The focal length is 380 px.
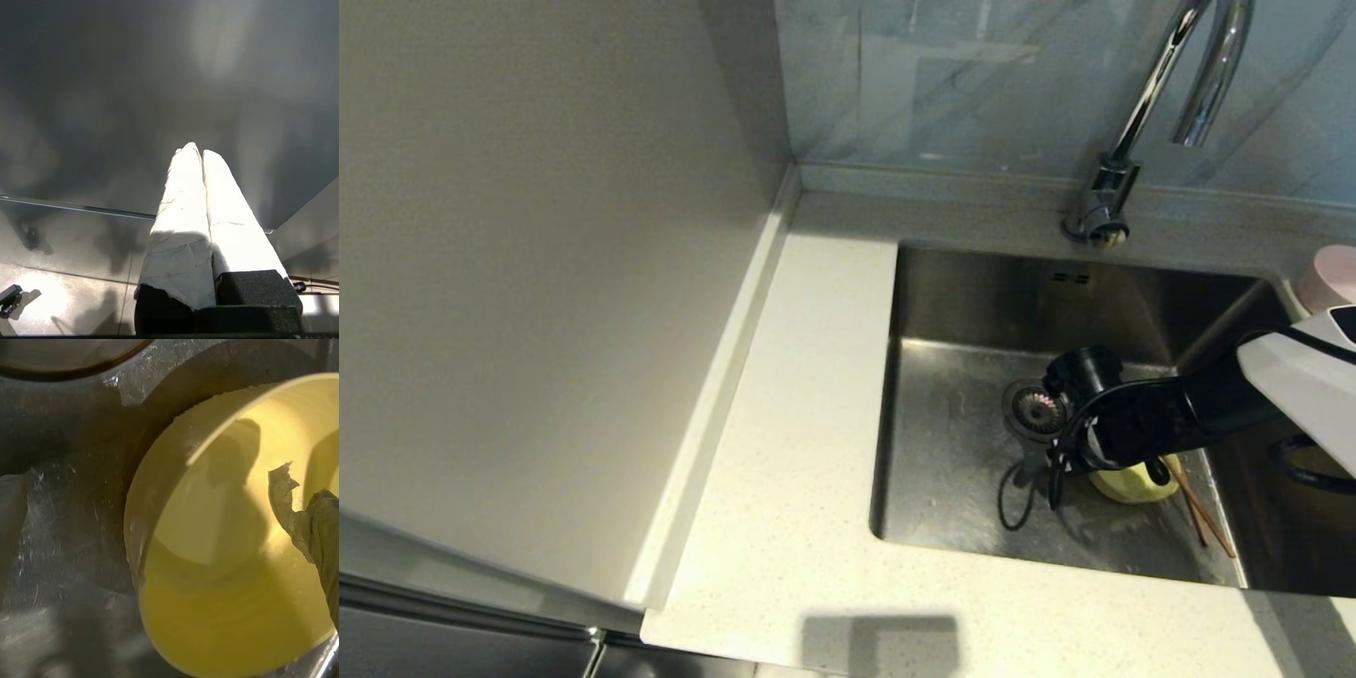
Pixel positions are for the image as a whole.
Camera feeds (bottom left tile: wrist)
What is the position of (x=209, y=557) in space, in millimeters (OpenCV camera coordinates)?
(20, 25, 196)

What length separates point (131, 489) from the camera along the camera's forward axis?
0.159 m

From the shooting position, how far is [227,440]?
0.577ft

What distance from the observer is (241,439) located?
17.8 cm

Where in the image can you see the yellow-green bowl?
(253,554)

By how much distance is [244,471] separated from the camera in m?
0.186

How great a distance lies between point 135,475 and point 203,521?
44 millimetres

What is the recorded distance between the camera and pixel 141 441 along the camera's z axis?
0.531 feet

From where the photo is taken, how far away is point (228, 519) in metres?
0.192

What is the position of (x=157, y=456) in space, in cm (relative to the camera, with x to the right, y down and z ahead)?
(-0.5, -2.0, 14.8)

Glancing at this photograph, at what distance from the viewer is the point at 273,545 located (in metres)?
0.210

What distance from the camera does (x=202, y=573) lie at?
0.196 meters

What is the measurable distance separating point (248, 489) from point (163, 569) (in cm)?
5.6
